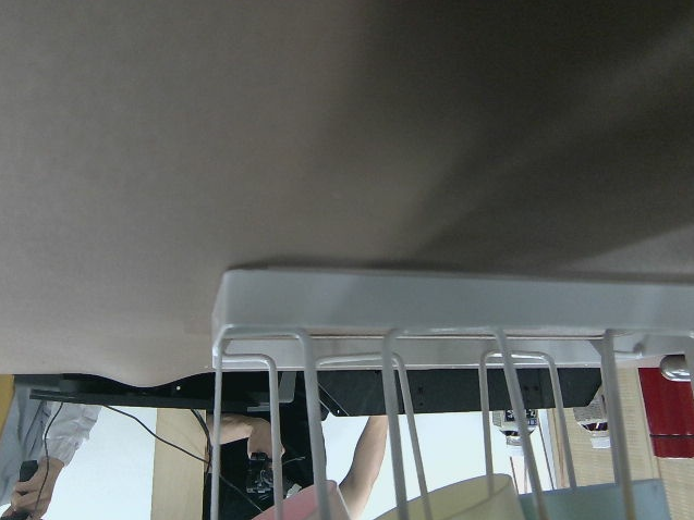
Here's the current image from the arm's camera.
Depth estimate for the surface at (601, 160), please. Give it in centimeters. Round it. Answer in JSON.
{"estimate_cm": 7}
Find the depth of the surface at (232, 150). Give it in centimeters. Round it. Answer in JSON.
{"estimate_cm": 7}
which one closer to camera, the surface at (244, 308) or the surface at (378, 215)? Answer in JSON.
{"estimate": "surface at (378, 215)"}
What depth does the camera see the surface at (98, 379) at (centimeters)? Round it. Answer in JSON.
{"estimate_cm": 47}
